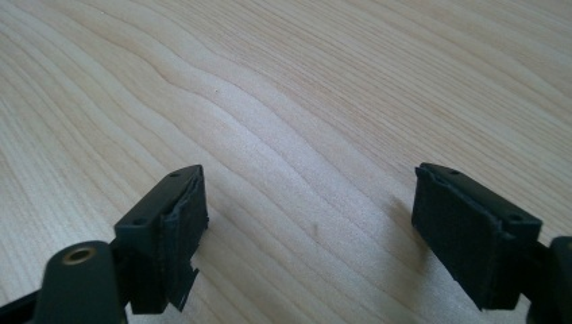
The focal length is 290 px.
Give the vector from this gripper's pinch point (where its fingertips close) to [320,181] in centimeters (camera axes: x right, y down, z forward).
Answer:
(0.5, 0.1, 0.1)

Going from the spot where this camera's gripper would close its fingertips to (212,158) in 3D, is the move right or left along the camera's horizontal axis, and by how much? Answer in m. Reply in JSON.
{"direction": "left", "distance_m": 0.038}

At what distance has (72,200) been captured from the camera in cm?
10.9

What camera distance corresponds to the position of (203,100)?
0.132m

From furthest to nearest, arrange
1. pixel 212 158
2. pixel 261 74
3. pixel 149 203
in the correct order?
pixel 261 74 → pixel 212 158 → pixel 149 203

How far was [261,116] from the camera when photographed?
12.8 centimetres

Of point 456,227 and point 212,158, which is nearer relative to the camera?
point 456,227

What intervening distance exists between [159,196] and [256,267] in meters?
0.043

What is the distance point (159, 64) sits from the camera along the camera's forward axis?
0.143 m

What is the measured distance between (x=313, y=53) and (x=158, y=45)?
0.261ft

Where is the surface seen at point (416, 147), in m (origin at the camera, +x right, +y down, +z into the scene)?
(0.054, -0.006, 0.121)

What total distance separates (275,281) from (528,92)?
14.2 centimetres

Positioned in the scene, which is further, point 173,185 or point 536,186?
point 536,186

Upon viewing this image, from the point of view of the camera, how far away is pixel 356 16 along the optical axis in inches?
6.39

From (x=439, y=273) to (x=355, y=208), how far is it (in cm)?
3.4

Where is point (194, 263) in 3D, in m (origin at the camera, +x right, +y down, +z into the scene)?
(-0.030, 0.034, 0.098)

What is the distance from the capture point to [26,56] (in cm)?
14.5

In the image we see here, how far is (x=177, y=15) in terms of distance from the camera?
0.162 meters

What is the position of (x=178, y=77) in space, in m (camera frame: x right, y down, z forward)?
(-0.051, -0.040, 0.139)

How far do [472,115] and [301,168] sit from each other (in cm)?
8.1

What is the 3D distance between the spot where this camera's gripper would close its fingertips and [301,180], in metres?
0.003

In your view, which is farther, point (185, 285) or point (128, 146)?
point (128, 146)

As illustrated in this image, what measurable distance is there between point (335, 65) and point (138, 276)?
12.2 cm

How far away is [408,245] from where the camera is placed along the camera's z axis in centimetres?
10.2

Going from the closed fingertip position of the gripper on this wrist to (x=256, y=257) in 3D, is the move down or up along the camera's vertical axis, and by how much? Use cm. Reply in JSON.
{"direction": "down", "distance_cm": 2.6}

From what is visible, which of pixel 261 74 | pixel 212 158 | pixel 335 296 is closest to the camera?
pixel 335 296

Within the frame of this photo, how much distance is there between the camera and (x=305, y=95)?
0.440ft
